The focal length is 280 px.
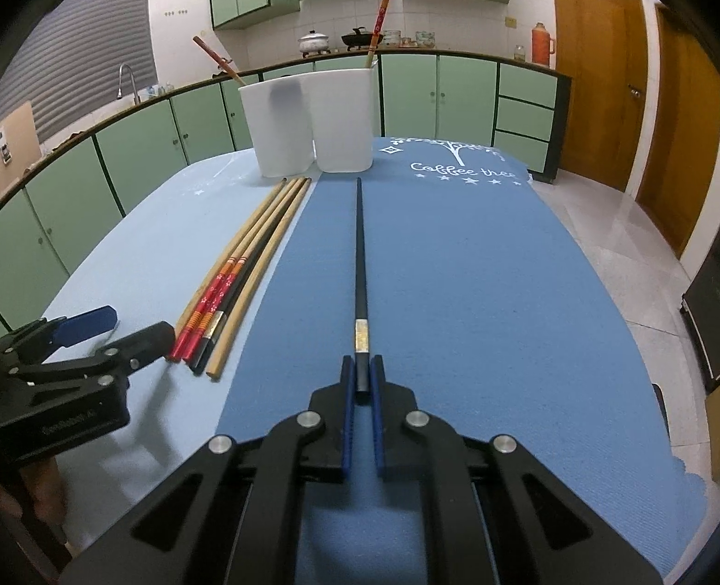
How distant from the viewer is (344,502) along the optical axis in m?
0.087

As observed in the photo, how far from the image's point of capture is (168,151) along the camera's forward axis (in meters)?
1.154

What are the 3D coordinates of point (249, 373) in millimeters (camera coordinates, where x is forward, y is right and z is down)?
(132, -56, 41)

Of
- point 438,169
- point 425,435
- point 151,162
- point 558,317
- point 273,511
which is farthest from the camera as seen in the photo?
point 151,162

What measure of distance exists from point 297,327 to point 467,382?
0.305 ft

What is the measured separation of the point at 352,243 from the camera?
20.4cm

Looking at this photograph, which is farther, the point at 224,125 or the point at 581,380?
the point at 224,125

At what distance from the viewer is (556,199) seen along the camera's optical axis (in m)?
1.332

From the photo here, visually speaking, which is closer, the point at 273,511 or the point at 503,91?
the point at 273,511

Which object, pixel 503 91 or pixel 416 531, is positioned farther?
pixel 503 91

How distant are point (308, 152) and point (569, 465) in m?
0.370

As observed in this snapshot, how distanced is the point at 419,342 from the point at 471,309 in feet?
0.128

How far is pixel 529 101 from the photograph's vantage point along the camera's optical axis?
46.17 inches

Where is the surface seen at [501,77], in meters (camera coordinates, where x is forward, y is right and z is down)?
(1.145, 0.823, -1.266)

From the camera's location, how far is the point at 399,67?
1.334 metres

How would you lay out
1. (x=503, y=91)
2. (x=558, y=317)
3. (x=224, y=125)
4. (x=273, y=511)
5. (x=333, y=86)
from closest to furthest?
1. (x=273, y=511)
2. (x=558, y=317)
3. (x=333, y=86)
4. (x=503, y=91)
5. (x=224, y=125)

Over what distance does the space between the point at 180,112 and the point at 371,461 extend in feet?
5.931

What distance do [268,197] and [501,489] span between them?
0.294m

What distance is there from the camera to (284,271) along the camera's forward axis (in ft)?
0.614

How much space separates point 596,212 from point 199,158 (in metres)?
2.473

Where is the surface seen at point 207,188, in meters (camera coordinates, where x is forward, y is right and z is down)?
(0.328, -0.209, -0.143)

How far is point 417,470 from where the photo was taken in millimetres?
61

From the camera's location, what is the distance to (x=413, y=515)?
0.268ft
